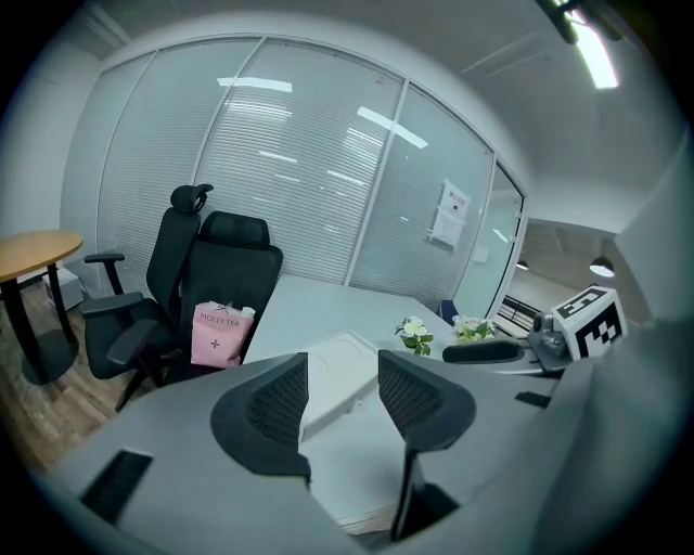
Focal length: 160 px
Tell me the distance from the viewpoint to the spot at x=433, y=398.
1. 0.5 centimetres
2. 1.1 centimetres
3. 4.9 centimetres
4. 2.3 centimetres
3. 4.9 centimetres

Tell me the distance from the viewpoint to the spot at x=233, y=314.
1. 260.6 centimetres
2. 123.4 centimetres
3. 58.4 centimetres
3. 58.4 centimetres

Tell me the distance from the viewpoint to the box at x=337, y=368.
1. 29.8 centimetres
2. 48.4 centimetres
1. 29.8 centimetres

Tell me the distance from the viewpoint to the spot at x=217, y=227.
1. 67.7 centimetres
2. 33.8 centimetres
1. 67.7 centimetres

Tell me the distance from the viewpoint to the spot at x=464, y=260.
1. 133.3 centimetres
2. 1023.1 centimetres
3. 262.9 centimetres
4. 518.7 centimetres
1. 133.3 centimetres

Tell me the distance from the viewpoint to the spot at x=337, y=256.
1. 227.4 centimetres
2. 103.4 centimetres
2. 103.4 centimetres

